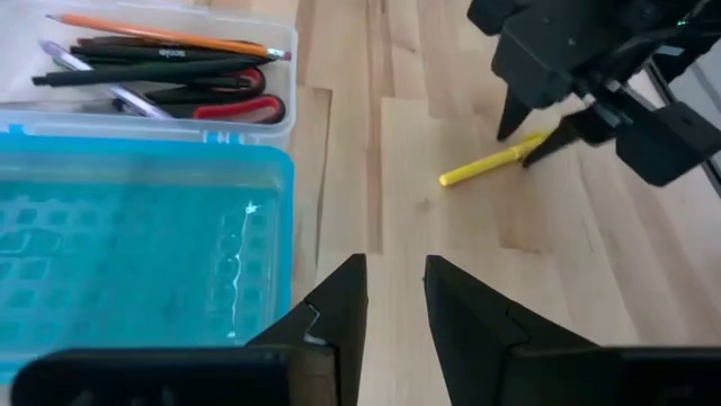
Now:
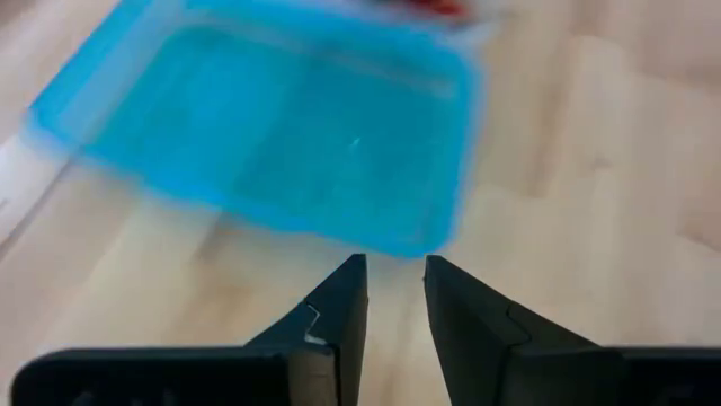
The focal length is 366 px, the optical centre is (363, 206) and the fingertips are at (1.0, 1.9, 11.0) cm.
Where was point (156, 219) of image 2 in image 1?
out of view
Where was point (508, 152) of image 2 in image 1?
[344, 214]
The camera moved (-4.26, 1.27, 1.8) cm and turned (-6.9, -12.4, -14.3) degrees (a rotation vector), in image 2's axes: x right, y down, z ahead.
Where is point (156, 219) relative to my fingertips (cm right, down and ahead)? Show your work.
In image 1: out of view, so can't triangulate
Depth by eye ≈ 21.7 cm
Right of the camera = (x - centre x) × depth / focal length = (156 - 363) × 21.7 / 366 = -12.3 cm
Down from the camera = (y - centre y) × depth / focal length = (219 - 206) × 21.7 / 366 = 0.8 cm
From the fingertips = (right, down, depth) - fingertips = (-12.3, 0.8, 21.7) - (1.0, 1.9, 11.0) = (-13.3, -1.1, 10.7) cm
Is that point where the fingertips would close? no
